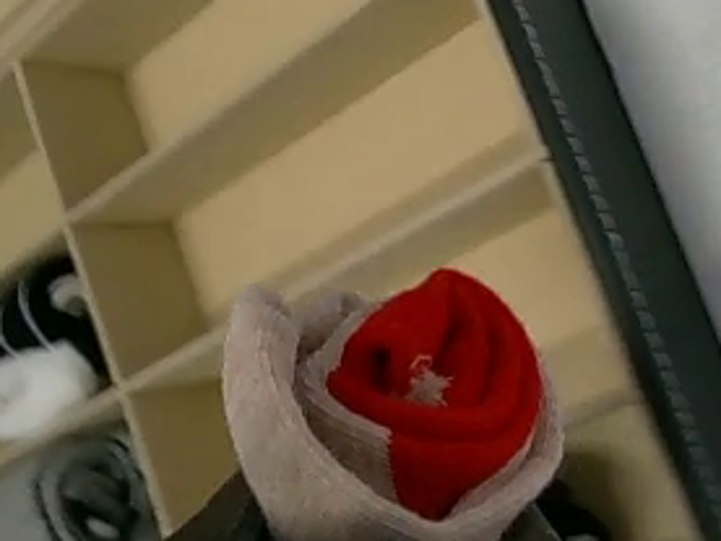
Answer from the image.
Tell me if the spot at pixel (61,461) is nearer to the camera than 7.3 inches. No
Tell me if the spot at pixel (464,427) is nearer to the camera than 2 inches. No
Tell me if the spot at pixel (42,375) is nearer to the camera than 30 inches. Yes
Tell me if the spot at pixel (76,511) is nearer to the camera than 9 inches. No
Tell me if the spot at pixel (175,500) is nearer to the camera than 5.3 inches. No
Tell me if the spot at pixel (462,35) is nearer to the camera than 6 inches. No
Measure the spot at pixel (464,427) to the spot at pixel (76,511), straight line. Use a full sentence. The Euclidean distance from the spot at pixel (464,427) to the spot at pixel (76,511) measures 10.0 inches.
Estimate the true distance between the spot at pixel (35,456) and the spot at pixel (42,375). Use a full sentence. The 3D distance between the spot at pixel (35,456) and the spot at pixel (42,375) comes to 1.1 inches.
